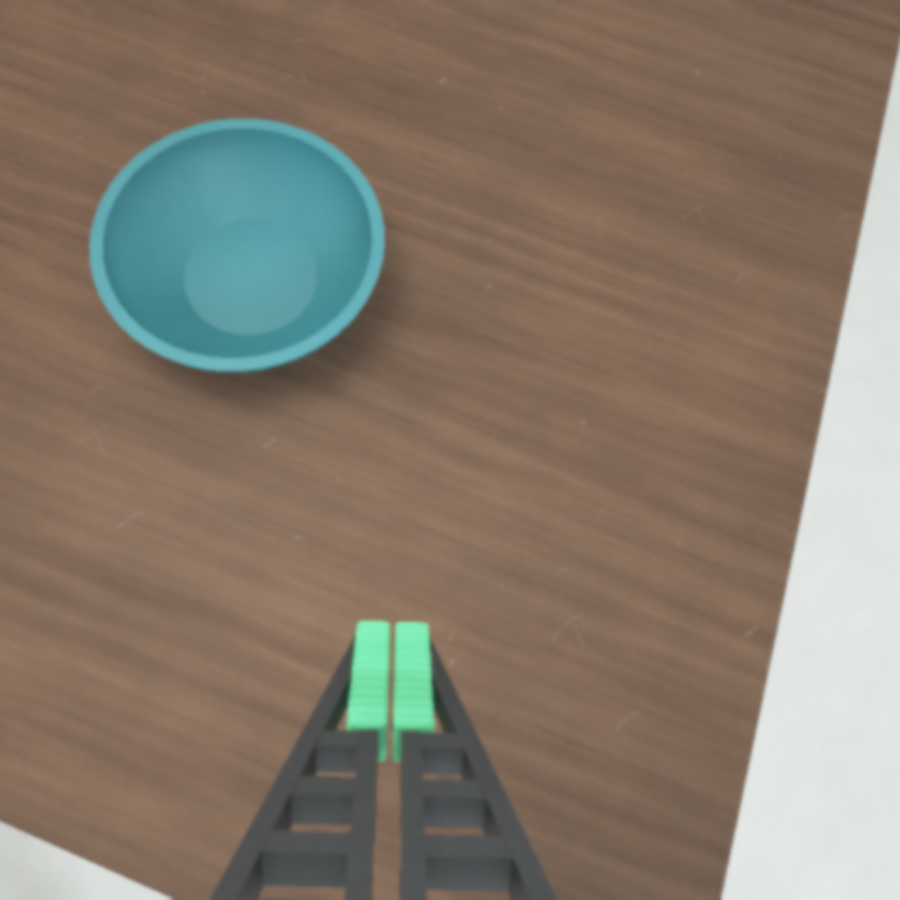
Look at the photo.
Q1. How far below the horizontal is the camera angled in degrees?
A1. Roughly 72 deg.

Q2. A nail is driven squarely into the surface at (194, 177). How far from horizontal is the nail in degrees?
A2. Roughly 41 deg.

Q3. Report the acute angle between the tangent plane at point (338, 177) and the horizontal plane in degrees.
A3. Roughly 63 deg.

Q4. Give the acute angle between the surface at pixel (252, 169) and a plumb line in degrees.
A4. Roughly 43 deg.

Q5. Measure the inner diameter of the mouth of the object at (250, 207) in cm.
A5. Roughly 10 centimeters.

